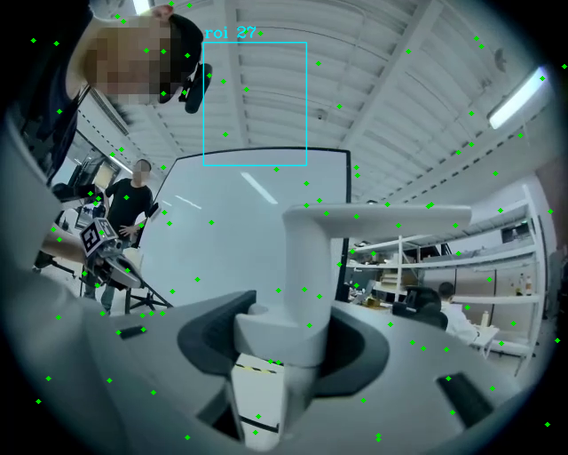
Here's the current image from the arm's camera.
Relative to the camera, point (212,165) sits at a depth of 0.68m.
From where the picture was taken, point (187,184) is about 0.68m away.
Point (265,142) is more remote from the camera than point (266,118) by 0.43m.
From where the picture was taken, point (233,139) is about 2.00m away.
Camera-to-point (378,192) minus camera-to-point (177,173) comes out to 1.64m.
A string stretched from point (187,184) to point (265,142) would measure 1.73m.
